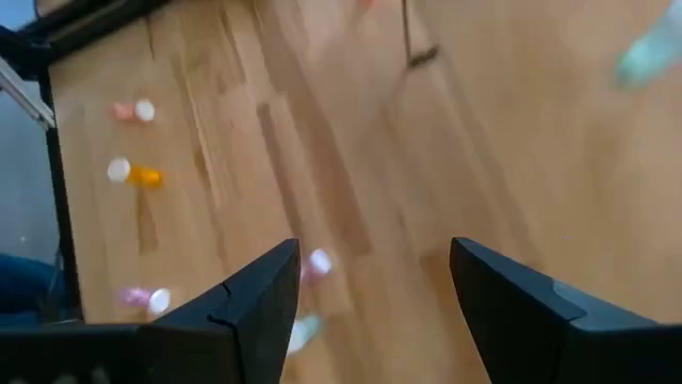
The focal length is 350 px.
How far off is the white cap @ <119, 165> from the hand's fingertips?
about 0.423 m
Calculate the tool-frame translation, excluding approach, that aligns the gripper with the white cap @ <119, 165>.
left by 0.288 m and down by 0.061 m
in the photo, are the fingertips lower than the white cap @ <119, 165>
yes
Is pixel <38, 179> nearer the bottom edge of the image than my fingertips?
no
